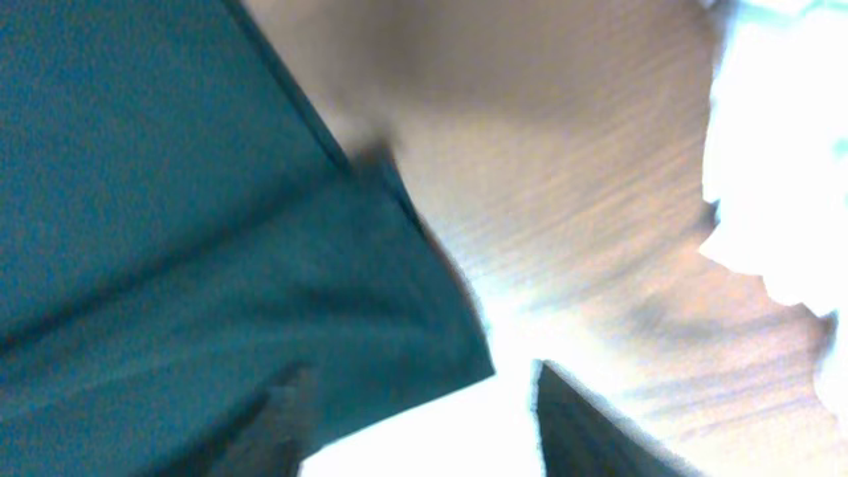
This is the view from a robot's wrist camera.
how much left or right till im lined up with the garment near <219, 257>
(A) 9 centimetres to the left
(B) 9 centimetres to the right
Answer: (A) 9 centimetres to the left
How far forward along the tool axis does the garment near <219, 257> sit relative to the gripper's fingertips?
(A) 20 centimetres
(B) 10 centimetres
(C) 5 centimetres
(D) 3 centimetres
Answer: (B) 10 centimetres
